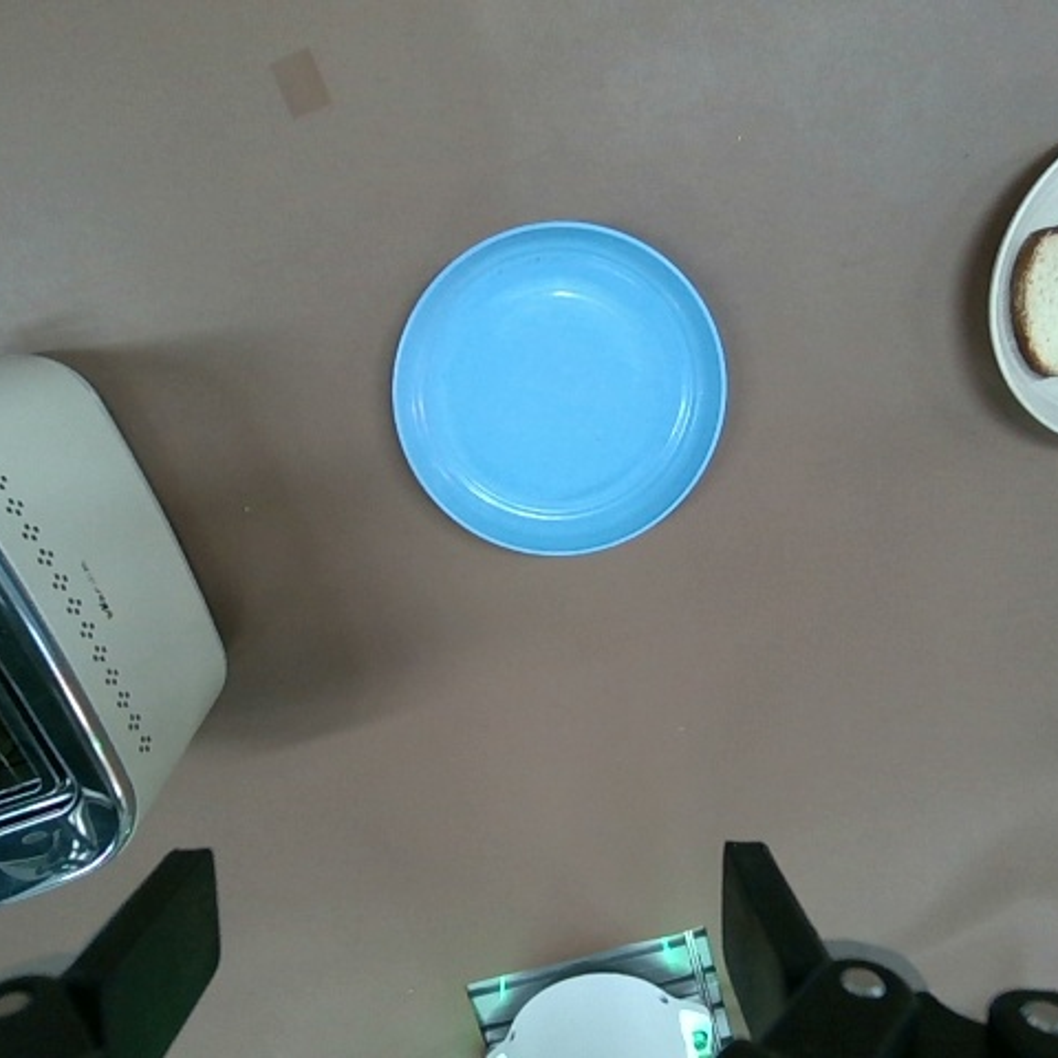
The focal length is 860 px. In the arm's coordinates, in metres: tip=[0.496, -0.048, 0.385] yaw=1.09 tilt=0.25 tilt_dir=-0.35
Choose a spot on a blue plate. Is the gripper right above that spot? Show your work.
Blue plate: pixel (558, 364)
Going straight down, the gripper lands at: (490, 435)
Offset right in the picture ≈ 0.043 m
Offset up in the picture ≈ 0.041 m
Picture right, in the arm's axes = (cos(yaw), sin(yaw)) = (cos(1.09), sin(1.09)) = (0.462, 0.887)
Picture up, in the arm's axes = (-sin(yaw), cos(yaw)) = (-0.887, 0.462)
Move = offset right × picture right + offset up × picture up = 0.043 × (0.462, 0.887) + 0.041 × (-0.887, 0.462) = (-0.017, 0.057) m
Goal = tip + move = (0.496, -0.048) + (-0.017, 0.057) = (0.479, 0.009) m
Length of the move = √((-0.017)² + 0.057²) = 0.059 m
Lined up (within 0.02 m)? 0.059 ≥ 0.02, so no
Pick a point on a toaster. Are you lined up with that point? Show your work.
Toaster: pixel (20, 651)
Going straight down, the gripper lands at: (490, 435)
Offset right in the picture ≈ -0.208 m
Offset up in the picture ≈ -0.053 m
Picture right, in the arm's axes = (cos(yaw), sin(yaw)) = (cos(1.09), sin(1.09)) = (0.462, 0.887)
Picture up, in the arm's axes = (-sin(yaw), cos(yaw)) = (-0.887, 0.462)
Move = offset right × picture right + offset up × picture up = -0.208 × (0.462, 0.887) + (-0.053) × (-0.887, 0.462) = (-0.049, -0.209) m
Goal = tip + move = (0.496, -0.048) + (-0.049, -0.209) = (0.447, -0.257) m
Length of the move = √((-0.049)² + (-0.209)²) = 0.215 m
Lined up (within 0.02 m)? 0.215 ≥ 0.02, so no
